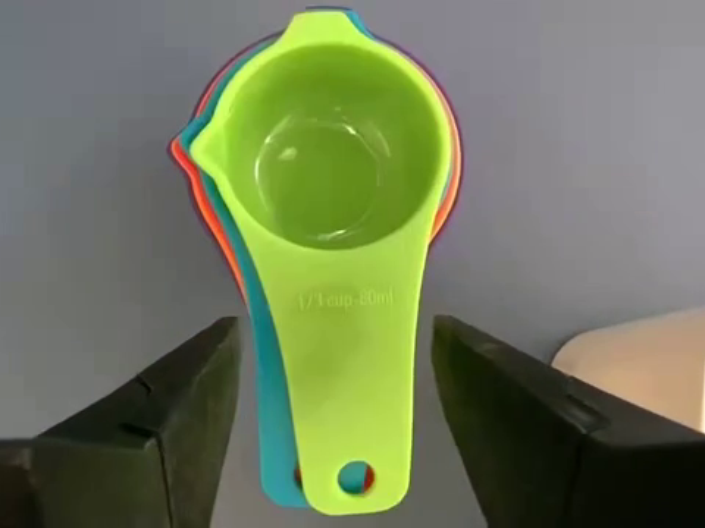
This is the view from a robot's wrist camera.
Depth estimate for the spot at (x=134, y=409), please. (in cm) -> 6.3 cm
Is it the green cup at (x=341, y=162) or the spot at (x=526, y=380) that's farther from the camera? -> the green cup at (x=341, y=162)
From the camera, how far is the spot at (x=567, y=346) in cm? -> 18.9 cm
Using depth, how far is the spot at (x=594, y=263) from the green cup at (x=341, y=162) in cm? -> 11.9 cm
